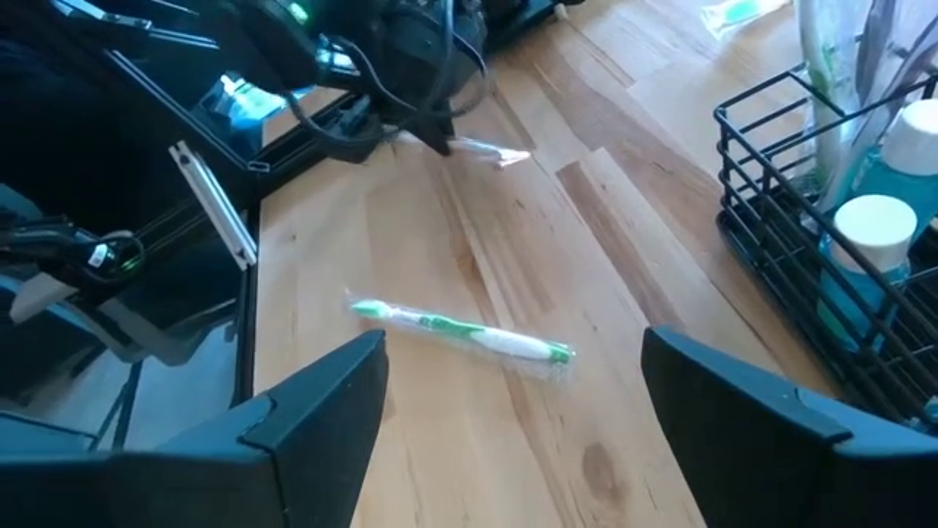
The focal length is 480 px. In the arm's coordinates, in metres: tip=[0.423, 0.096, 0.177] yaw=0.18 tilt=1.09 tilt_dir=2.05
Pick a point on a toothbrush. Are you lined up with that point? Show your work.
Toothbrush: pixel (509, 343)
Where the gripper would land if lowered straight down: (678, 494)
Offset right in the picture ≈ -0.083 m
Offset up in the picture ≈ 0.099 m
Picture right, in the arm's axes = (cos(yaw), sin(yaw)) = (cos(0.18), sin(0.18)) = (0.984, 0.179)
Picture up, in the arm's axes = (-sin(yaw), cos(yaw)) = (-0.179, 0.984)
Move = offset right * picture right + offset up * picture up = -0.083 * (0.984, 0.179) + 0.099 * (-0.179, 0.984) = (-0.099, 0.083) m
Target = tip + move = (0.423, 0.096) + (-0.099, 0.083) = (0.324, 0.179) m
Length of the move = sqrt((-0.099)^2 + 0.083^2) = 0.129 m
Lined up (within 0.02 m)? 0.129 >= 0.02, so no
